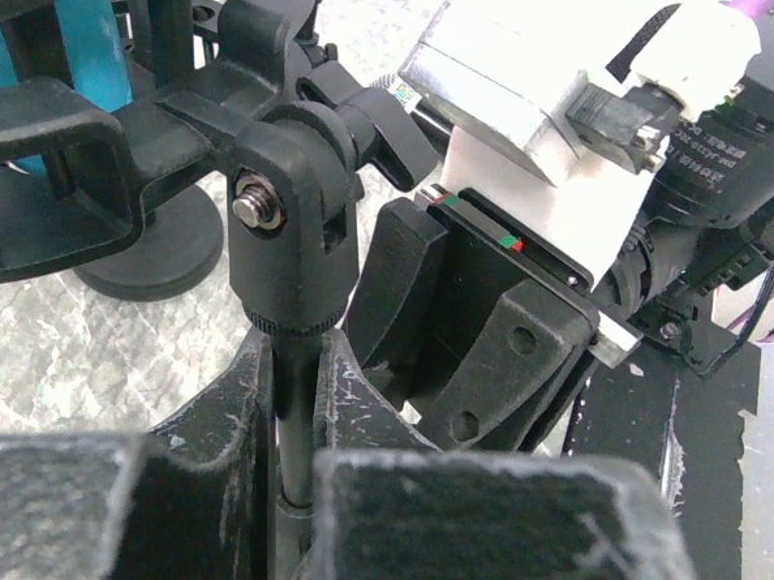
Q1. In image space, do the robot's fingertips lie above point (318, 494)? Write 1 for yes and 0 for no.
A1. 1.

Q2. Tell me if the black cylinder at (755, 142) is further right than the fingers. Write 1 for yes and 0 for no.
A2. 1

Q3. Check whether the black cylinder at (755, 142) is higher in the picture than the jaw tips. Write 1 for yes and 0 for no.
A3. 1.

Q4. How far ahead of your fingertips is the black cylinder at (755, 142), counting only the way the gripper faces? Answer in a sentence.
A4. The gripper's remaining advance to be level with the black cylinder at (755, 142) is 2.1 inches.

